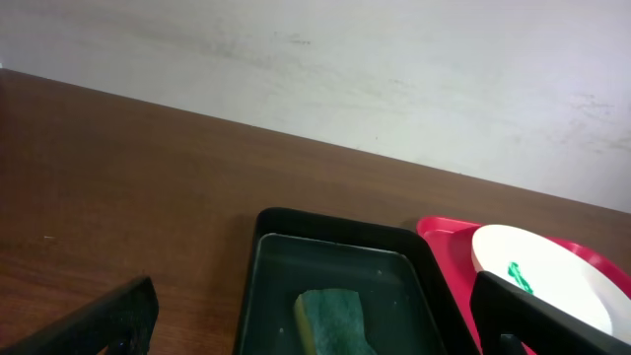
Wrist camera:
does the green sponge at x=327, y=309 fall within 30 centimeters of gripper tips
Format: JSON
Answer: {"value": true}
